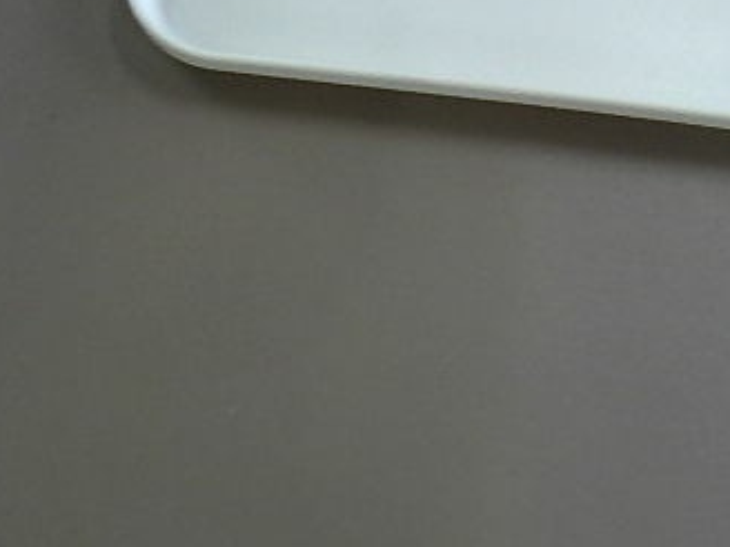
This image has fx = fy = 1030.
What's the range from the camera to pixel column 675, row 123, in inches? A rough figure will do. 14 in
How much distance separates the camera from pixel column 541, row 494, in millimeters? 296 mm
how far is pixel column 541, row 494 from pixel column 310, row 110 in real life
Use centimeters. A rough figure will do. 14 cm
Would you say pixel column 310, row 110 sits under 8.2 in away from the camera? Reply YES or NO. NO
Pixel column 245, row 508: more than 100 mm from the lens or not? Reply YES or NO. YES
